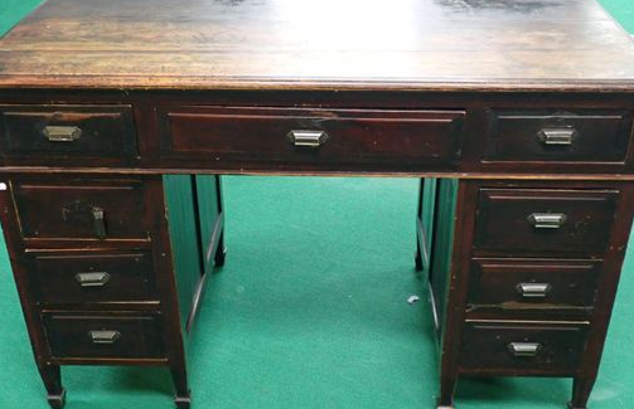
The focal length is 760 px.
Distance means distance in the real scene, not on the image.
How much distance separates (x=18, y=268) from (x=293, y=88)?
0.76m

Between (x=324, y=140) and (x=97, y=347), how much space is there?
79 cm

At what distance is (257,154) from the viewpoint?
1.51m

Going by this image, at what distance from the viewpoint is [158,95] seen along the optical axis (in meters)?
1.45

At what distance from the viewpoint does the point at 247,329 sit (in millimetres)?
2164

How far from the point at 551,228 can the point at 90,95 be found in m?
0.96

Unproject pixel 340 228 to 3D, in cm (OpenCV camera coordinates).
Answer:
(8, 8, 257)

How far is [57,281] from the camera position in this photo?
170cm

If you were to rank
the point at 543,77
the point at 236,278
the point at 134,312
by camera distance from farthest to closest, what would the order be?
the point at 236,278
the point at 134,312
the point at 543,77

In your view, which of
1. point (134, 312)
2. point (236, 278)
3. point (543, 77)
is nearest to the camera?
point (543, 77)

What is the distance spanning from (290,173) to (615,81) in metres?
0.64

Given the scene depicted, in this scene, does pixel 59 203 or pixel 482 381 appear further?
pixel 482 381

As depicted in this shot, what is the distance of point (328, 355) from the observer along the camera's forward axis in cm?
207

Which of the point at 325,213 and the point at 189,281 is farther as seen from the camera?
the point at 325,213

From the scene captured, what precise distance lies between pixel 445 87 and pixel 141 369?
116 centimetres

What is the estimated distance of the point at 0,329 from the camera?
2.14 metres

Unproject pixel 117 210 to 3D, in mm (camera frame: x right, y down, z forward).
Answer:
(-421, 13, 1606)

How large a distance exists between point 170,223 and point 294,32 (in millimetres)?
497

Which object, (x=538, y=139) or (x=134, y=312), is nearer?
(x=538, y=139)

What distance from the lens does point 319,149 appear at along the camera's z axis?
149cm

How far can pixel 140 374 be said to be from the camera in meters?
2.02

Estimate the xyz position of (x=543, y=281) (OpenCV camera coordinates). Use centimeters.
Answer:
(49, 17, 165)

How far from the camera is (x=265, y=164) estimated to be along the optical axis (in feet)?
4.99
